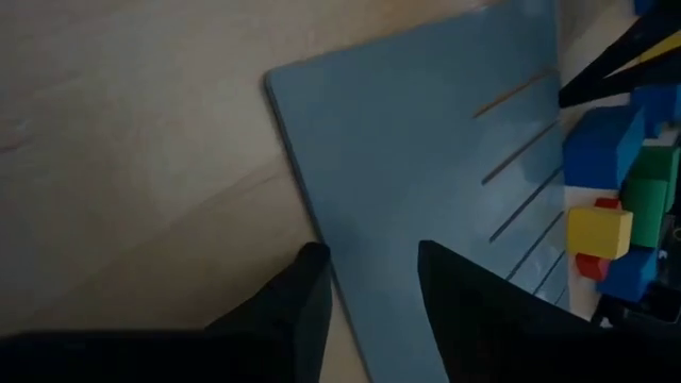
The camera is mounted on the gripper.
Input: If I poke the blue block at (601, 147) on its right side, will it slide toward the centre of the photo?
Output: yes
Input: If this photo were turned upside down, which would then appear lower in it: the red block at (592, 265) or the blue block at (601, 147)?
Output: the blue block
